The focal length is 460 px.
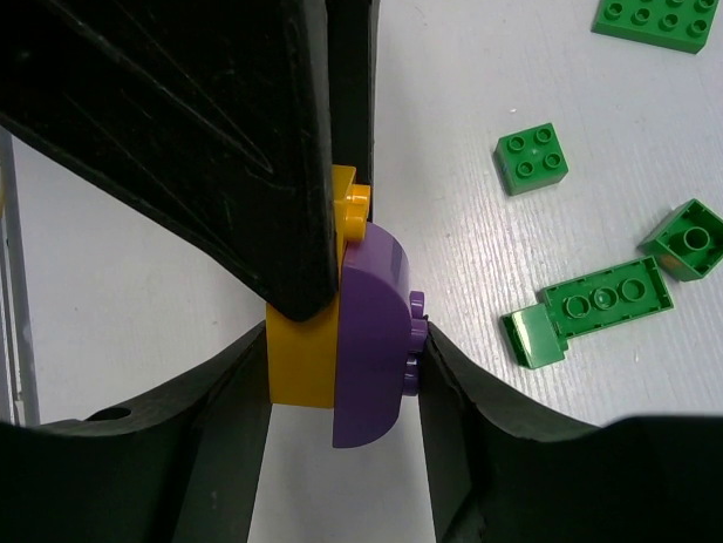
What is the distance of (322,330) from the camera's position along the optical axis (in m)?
0.120

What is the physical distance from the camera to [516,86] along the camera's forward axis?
292 millimetres

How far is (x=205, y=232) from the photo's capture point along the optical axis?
9.9 centimetres

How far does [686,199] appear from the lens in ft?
0.878

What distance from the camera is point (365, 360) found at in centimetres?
12.3

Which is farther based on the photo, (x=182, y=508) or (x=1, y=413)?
(x=1, y=413)

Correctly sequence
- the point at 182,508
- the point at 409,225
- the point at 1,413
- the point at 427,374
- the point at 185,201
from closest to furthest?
1. the point at 182,508
2. the point at 185,201
3. the point at 427,374
4. the point at 409,225
5. the point at 1,413

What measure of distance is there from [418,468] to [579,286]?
14.2 cm

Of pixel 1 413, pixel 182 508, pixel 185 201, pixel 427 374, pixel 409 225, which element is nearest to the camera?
pixel 182 508

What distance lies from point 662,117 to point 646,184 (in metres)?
0.043

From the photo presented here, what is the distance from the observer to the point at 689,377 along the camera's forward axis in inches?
10.00

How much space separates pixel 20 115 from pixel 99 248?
0.880ft

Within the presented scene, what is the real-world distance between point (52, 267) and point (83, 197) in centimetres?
5.4

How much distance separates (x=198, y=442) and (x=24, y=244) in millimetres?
336

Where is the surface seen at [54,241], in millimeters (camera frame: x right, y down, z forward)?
(-218, -22, 325)

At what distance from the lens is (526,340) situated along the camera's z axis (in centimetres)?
24.1

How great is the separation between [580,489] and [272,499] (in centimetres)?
27.4

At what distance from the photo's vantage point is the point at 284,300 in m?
0.109

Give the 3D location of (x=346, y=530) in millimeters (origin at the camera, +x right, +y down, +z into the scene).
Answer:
(-9, 155, 269)

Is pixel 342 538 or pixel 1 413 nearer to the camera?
pixel 342 538

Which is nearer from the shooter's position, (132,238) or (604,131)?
(604,131)

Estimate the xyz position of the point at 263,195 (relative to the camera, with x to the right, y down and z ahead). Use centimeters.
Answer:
(-2.0, -1.5, 9.4)

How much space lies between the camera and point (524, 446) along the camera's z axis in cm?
4.8
